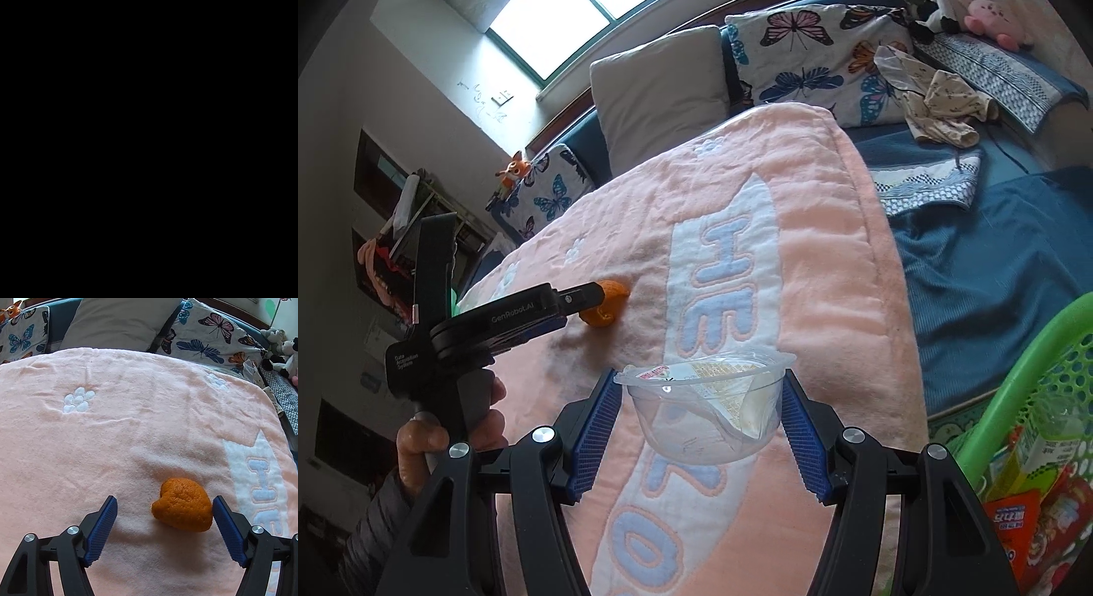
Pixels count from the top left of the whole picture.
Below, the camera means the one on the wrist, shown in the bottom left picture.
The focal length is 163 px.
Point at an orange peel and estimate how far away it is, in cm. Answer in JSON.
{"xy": [182, 509], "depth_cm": 11.5}
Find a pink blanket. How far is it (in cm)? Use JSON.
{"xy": [58, 448], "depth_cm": 13.6}
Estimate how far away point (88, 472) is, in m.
0.13
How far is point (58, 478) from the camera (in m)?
0.12
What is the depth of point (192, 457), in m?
0.16
